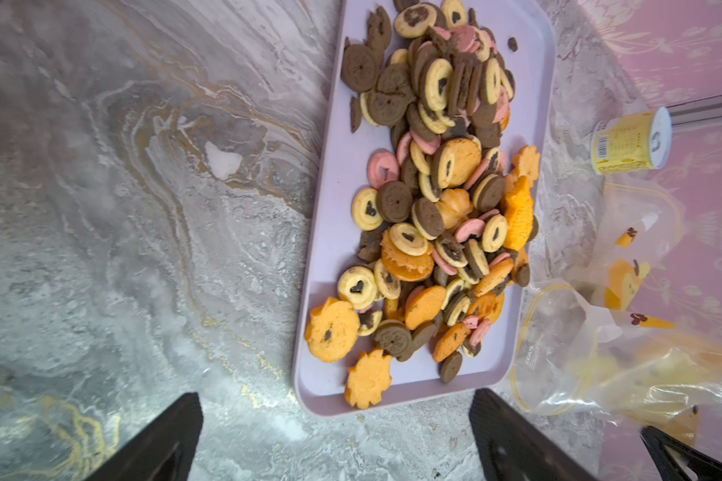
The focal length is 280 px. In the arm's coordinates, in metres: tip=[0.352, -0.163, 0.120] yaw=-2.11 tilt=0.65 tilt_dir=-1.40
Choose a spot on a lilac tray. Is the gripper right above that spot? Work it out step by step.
Lilac tray: pixel (331, 241)
Going straight down, the gripper lands at: (259, 316)
Error right in the picture ≈ 0.053 m
Error up in the picture ≈ 0.046 m
Picture right, in the arm's axes = (cos(yaw), sin(yaw)) = (cos(-2.11), sin(-2.11)) = (-0.513, -0.858)
Picture up, in the arm's axes = (-sin(yaw), cos(yaw)) = (0.858, -0.513)
Move = error right · picture right + error up · picture up = 0.053 · (-0.513, -0.858) + 0.046 · (0.858, -0.513) = (0.012, -0.069) m
New position = tip + move = (0.352, -0.163) + (0.012, -0.069) = (0.364, -0.232) m
Length of the move = √(0.012² + (-0.069)²) = 0.070 m
Lined up (within 0.02 m)? 0.070 ≥ 0.02, so no
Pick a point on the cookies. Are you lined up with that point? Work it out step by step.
Cookies: pixel (429, 194)
Going straight down, the gripper lands at: (259, 316)
Error right in the picture ≈ 0.135 m
Error up in the picture ≈ 0.080 m
Picture right, in the arm's axes = (cos(yaw), sin(yaw)) = (cos(-2.11), sin(-2.11)) = (-0.513, -0.858)
Picture up, in the arm's axes = (-sin(yaw), cos(yaw)) = (0.858, -0.513)
Move = error right · picture right + error up · picture up = 0.135 · (-0.513, -0.858) + 0.080 · (0.858, -0.513) = (-0.001, -0.157) m
New position = tip + move = (0.352, -0.163) + (-0.001, -0.157) = (0.351, -0.320) m
Length of the move = √((-0.001)² + (-0.157)²) = 0.157 m
Lined up (within 0.02 m)? 0.157 ≥ 0.02, so no
